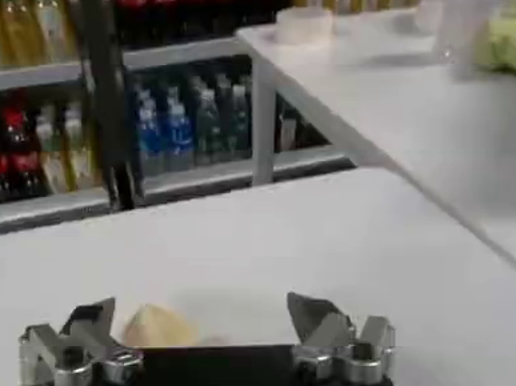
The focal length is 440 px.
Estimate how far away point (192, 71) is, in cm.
123.5
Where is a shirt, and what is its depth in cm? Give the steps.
Position in the image: (155, 325)
Edge pixels: (126, 325), (192, 325)
Apparent size = 192 - 126 = 66 px
Real size: about 3.9 cm
Depth = focal length * real size / apparent size = 440 * 3.9 / 66 = 26.0 cm
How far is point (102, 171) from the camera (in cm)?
114.8
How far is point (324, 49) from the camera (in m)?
0.730
